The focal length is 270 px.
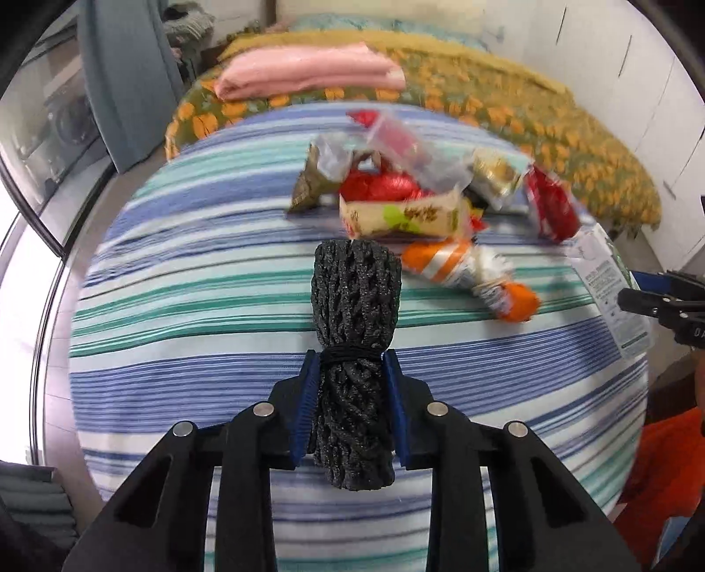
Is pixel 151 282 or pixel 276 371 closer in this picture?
pixel 276 371

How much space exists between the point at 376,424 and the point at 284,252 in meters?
0.15

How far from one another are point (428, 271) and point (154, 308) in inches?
8.45

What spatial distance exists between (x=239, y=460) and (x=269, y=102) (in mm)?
505

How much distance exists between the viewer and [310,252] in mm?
209

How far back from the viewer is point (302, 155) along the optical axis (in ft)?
0.92

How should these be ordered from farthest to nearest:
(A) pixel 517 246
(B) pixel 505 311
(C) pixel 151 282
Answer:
(A) pixel 517 246 → (C) pixel 151 282 → (B) pixel 505 311

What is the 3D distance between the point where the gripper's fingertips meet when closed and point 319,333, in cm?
2.2

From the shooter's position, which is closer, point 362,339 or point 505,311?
point 362,339

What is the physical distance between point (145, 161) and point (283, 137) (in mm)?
1481

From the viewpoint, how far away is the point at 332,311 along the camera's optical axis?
0.13 metres

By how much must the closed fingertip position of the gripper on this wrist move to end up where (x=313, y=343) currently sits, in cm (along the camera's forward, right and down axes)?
(4.2, -2.5, -0.3)

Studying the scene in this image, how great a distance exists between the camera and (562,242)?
0.24m

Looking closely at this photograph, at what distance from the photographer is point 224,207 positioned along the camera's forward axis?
232 millimetres

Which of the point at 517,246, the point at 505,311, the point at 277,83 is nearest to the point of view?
the point at 505,311

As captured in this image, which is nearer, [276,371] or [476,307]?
[276,371]

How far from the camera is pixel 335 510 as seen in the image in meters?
0.12

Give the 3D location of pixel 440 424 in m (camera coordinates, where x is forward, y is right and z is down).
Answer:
(0.070, 0.026, 0.038)

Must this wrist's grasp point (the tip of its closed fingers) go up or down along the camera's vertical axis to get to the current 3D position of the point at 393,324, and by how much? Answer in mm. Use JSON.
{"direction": "up", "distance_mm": 21}

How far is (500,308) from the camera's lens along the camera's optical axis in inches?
6.71

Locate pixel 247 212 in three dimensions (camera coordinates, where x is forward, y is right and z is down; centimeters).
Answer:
(22.9, -9.7, -7.6)

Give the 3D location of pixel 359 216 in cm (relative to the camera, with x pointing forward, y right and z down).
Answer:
(18.6, 0.5, -5.6)

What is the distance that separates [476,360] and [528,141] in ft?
1.80

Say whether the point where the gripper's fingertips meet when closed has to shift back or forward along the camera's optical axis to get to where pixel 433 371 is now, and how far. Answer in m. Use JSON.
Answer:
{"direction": "forward", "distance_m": 0.036}

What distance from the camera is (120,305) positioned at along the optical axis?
0.570ft

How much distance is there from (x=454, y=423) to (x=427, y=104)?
20.65 inches

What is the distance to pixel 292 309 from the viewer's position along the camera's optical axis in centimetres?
18.4
